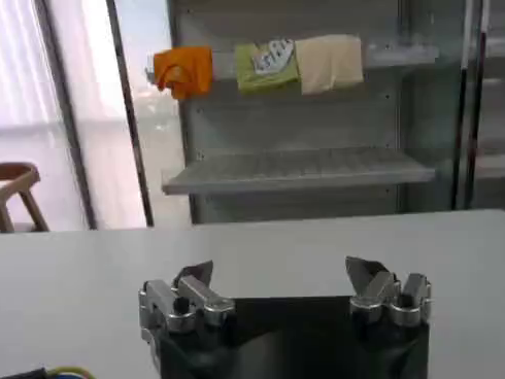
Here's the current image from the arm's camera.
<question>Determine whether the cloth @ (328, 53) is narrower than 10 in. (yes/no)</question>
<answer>Yes.</answer>
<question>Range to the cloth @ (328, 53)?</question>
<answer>1009 mm or so.</answer>
